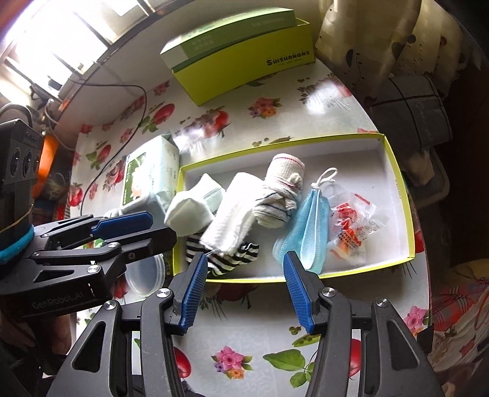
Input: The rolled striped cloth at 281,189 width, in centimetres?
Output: about 4.2 cm
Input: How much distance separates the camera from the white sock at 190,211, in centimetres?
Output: about 20.3 cm
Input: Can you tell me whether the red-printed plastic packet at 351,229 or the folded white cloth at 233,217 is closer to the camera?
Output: the red-printed plastic packet
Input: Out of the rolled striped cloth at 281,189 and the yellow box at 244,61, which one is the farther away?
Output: the yellow box
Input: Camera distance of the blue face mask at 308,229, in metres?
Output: about 0.178 m
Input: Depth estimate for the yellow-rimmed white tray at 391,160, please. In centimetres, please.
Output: about 16.8 cm
